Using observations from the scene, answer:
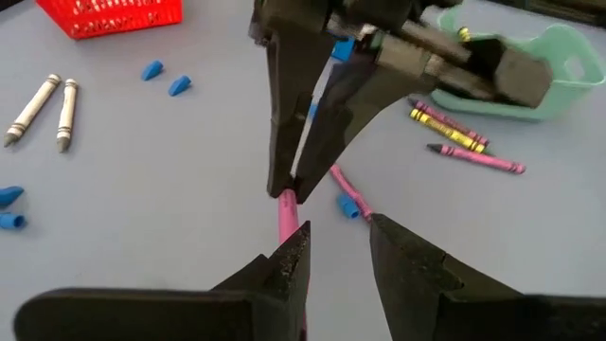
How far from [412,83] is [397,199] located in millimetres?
160

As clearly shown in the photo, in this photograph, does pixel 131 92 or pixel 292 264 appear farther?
pixel 131 92

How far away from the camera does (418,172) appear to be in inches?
11.05

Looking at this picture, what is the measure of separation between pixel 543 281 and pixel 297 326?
253 mm

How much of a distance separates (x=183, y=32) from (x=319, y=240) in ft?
1.00

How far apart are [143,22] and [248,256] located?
314mm

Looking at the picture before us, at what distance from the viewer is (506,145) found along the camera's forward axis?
30.7 centimetres

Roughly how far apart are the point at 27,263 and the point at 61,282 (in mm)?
30

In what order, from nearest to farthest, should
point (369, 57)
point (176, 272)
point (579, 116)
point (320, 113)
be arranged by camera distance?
1. point (369, 57)
2. point (320, 113)
3. point (176, 272)
4. point (579, 116)

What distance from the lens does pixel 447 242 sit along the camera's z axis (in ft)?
0.81

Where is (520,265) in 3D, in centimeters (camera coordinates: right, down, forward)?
(16.9, 7.3, 24.0)

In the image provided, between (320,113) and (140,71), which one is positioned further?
(140,71)

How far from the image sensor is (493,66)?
12.2 cm

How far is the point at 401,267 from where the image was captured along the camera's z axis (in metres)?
0.07

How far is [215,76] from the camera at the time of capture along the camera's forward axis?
1.088ft

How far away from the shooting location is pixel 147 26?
1.202 ft

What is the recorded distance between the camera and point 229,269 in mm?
222

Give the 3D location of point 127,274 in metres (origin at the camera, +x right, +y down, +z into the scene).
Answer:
(-0.126, 0.071, 0.215)

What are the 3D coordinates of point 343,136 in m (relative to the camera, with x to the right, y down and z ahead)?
(0.016, -0.016, 0.134)

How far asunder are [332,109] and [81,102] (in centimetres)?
28.6

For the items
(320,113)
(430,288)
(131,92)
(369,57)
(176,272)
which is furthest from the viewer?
(131,92)

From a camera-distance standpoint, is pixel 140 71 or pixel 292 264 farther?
pixel 140 71

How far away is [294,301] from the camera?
64 mm
